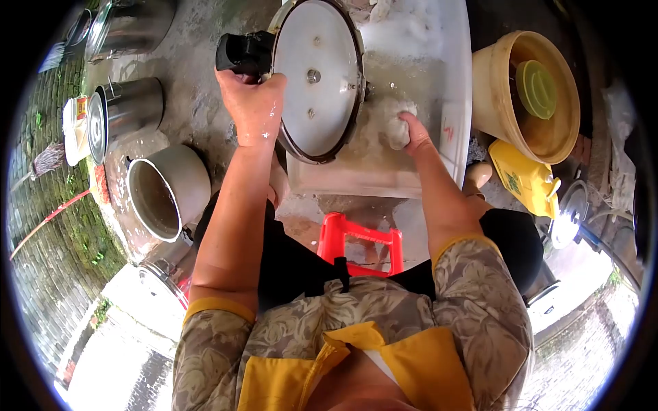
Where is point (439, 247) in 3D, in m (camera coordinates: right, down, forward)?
(0.165, 0.050, 0.287)

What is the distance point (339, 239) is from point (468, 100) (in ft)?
1.769

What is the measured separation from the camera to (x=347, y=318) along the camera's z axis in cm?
22.5

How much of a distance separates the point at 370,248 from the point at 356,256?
0.070 meters

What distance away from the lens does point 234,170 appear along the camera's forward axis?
0.741 ft

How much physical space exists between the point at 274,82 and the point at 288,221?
2.119 ft

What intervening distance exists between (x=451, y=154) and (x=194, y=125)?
870mm

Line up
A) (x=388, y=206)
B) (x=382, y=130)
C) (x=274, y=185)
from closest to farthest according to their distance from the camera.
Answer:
(x=382, y=130), (x=274, y=185), (x=388, y=206)

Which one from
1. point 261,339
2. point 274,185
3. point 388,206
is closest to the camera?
point 261,339

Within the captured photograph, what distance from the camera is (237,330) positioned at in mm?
204

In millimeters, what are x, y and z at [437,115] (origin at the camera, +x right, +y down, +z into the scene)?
(329, -307, 535)

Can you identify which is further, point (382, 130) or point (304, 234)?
point (304, 234)

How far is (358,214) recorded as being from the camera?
0.763 meters

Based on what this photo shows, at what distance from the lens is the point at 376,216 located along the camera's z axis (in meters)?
0.759

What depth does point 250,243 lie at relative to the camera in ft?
0.841

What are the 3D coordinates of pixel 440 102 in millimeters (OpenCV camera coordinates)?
(331, -339, 504)

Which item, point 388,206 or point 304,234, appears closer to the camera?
point 388,206

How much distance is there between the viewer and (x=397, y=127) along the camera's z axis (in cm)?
44.3

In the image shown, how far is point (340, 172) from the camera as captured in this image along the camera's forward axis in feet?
1.898

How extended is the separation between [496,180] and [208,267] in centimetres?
88.1

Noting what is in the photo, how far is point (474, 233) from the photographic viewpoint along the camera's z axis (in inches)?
10.52

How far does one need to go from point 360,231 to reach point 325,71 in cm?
49.7
